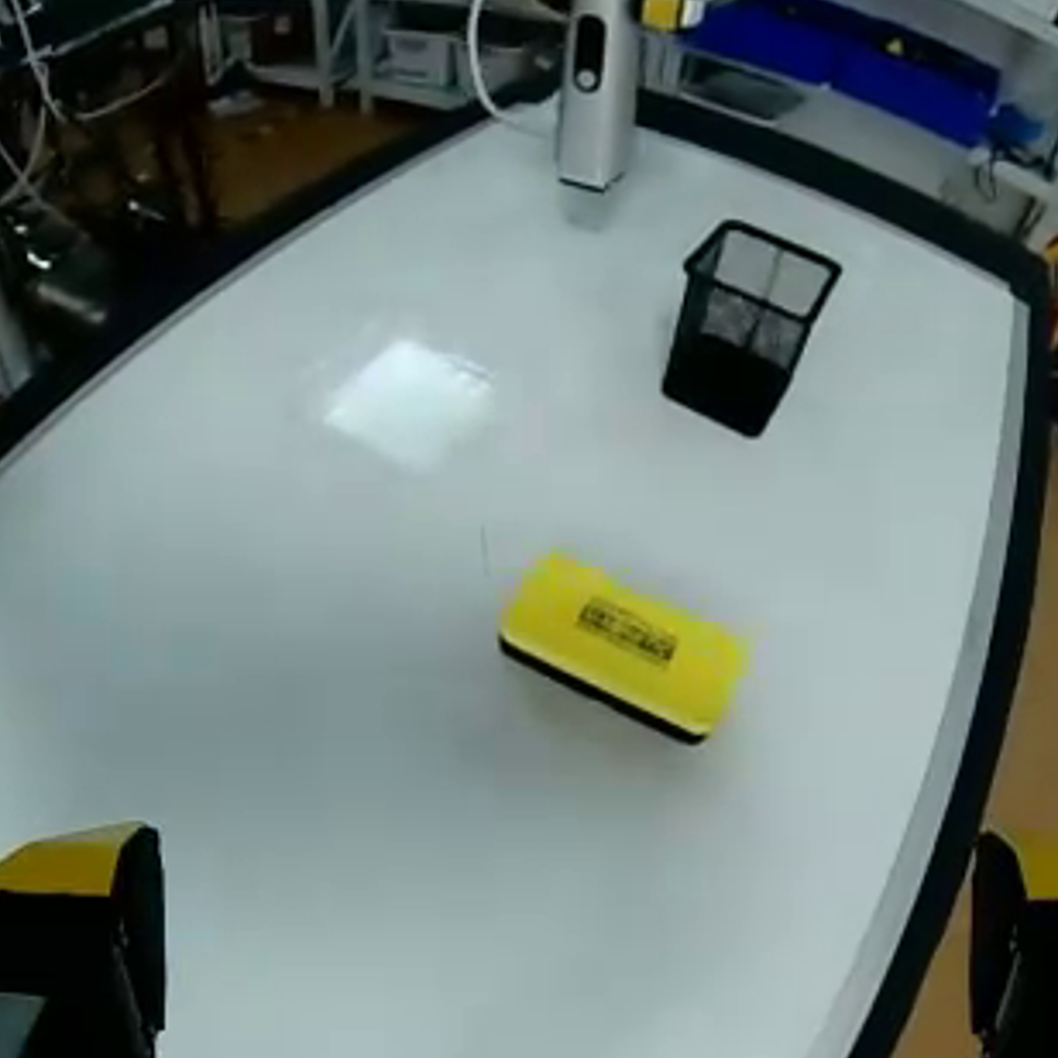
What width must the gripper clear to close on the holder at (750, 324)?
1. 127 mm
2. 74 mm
2. 74 mm
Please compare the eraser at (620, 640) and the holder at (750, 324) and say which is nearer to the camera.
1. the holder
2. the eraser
2. the eraser
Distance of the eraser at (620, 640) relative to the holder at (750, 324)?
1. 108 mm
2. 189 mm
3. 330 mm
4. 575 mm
2. 189 mm
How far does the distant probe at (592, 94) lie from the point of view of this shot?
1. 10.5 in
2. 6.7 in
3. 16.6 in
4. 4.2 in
3. 16.6 in
